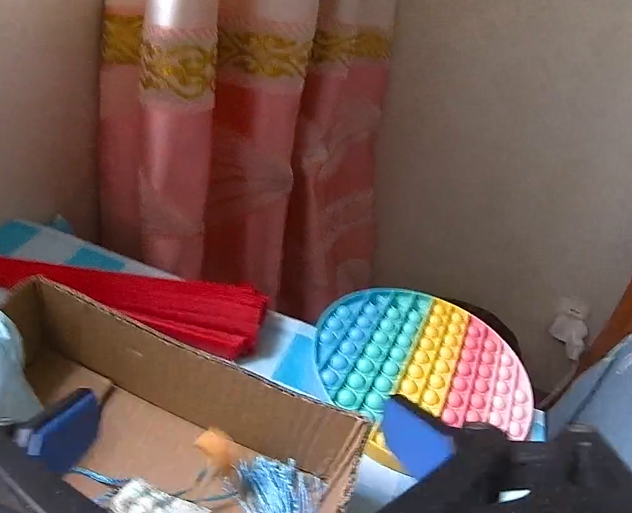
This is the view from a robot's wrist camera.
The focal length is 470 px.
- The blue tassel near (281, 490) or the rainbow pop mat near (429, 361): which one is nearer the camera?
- Looks like the blue tassel.
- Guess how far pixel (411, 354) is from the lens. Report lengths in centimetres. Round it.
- 38 cm, roughly.
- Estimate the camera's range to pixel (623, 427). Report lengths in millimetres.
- Its depth is about 665 mm.
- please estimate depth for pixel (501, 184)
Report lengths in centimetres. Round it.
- 94 cm or so.
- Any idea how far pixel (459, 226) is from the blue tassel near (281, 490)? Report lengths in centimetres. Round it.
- My estimate is 86 cm.
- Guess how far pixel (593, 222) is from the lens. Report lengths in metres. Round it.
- That's 0.91 m.
